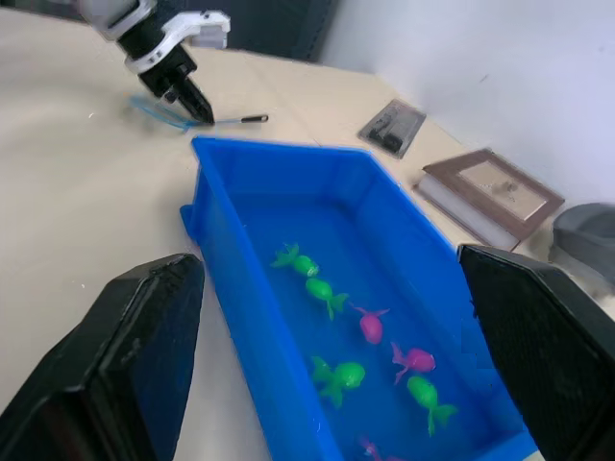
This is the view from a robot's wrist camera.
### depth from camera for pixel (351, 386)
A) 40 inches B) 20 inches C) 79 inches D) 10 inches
D

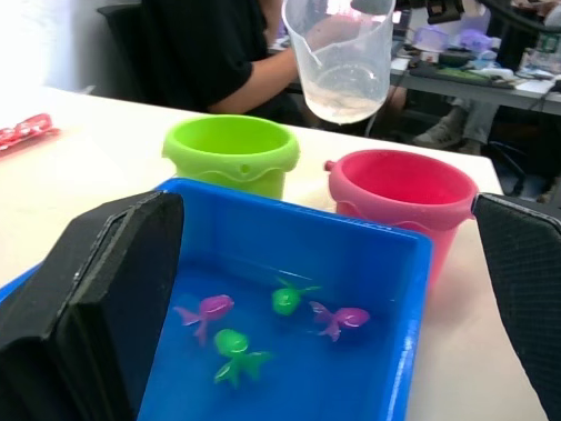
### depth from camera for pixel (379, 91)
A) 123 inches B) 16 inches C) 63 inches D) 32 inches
B

